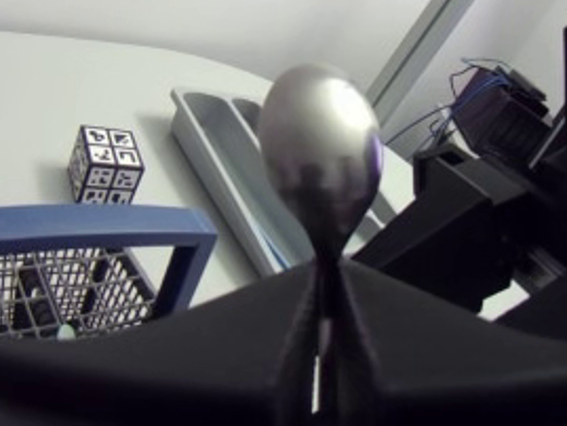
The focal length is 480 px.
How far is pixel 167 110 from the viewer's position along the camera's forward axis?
0.677m

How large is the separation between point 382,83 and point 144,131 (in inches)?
22.06

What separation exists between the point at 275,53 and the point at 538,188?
964mm

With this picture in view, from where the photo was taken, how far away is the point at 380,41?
1223 millimetres

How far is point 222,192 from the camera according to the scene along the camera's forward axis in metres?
0.552

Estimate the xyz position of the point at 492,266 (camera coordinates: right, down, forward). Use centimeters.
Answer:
(6.6, 1.9, 14.2)

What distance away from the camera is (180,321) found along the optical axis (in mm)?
65

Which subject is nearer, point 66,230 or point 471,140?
point 66,230

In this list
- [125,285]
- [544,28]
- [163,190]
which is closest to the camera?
[125,285]

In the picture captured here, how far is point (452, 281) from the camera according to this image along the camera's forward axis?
5.49 inches

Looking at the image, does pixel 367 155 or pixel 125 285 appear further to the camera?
pixel 125 285

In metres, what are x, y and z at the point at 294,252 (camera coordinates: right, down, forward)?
(0.012, 0.047, 0.571)

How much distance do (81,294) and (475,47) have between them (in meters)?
1.762

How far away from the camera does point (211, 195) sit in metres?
0.572

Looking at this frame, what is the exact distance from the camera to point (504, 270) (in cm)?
14.5

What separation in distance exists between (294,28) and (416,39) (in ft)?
0.902

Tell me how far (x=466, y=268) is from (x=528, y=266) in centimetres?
2.2

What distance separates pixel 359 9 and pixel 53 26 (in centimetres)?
72.2

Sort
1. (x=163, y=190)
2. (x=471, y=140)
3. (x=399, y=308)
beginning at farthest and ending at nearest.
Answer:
(x=471, y=140)
(x=163, y=190)
(x=399, y=308)

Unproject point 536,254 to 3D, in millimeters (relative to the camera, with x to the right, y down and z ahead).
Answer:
(79, 15, 135)

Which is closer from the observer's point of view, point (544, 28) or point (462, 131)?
point (462, 131)

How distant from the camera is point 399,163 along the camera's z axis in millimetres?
965

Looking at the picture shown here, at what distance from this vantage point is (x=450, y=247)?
0.135m
